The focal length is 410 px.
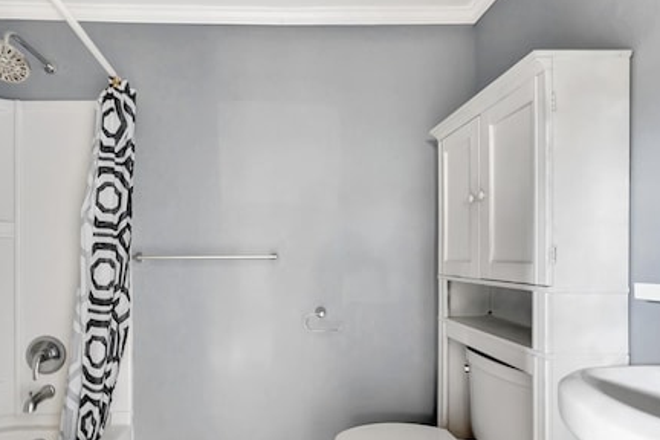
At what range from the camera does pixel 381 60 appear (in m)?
1.98

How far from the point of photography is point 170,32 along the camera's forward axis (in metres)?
1.84

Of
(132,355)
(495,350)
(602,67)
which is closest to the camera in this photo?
(602,67)

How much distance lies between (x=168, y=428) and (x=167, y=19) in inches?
73.1

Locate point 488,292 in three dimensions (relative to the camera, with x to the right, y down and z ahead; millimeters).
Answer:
(662, 319, 1851)

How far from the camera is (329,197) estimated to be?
1908mm

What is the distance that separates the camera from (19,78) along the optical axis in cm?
142

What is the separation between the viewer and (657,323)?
112cm

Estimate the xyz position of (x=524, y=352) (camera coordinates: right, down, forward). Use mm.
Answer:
(558, 391, 1264)

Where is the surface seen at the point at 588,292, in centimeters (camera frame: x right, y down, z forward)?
(68, 20, 118)

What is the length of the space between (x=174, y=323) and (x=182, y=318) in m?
0.04

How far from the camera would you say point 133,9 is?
179cm

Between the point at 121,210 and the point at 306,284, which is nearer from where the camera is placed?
the point at 121,210

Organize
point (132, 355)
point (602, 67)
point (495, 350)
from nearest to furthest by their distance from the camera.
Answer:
point (602, 67) < point (495, 350) < point (132, 355)

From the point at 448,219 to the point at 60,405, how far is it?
186cm

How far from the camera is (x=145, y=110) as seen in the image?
1.81m

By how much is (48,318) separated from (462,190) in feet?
6.12

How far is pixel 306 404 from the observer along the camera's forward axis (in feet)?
6.00

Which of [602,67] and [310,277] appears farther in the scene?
[310,277]

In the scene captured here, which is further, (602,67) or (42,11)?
(42,11)

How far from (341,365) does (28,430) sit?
1389 millimetres

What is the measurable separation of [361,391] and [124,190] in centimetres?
137

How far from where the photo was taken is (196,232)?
181cm
